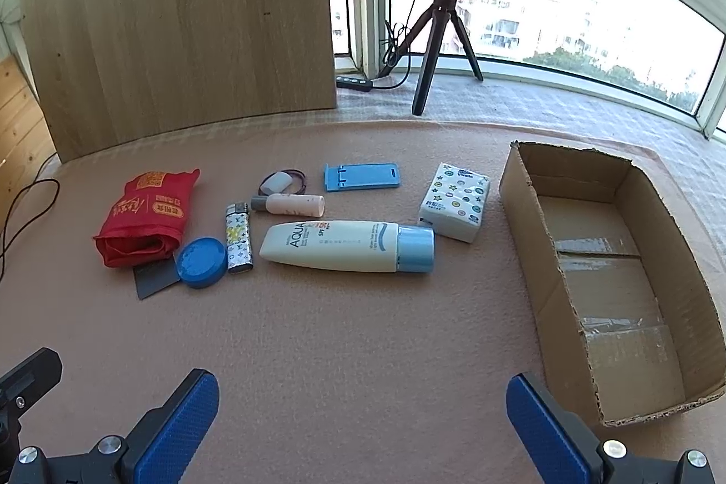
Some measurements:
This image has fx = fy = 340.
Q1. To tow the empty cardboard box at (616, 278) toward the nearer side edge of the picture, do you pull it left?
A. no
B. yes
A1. A. no

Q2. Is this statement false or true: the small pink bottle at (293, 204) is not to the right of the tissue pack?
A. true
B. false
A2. A. true

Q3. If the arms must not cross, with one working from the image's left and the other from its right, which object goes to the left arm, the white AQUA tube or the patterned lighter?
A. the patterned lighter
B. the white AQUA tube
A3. A. the patterned lighter

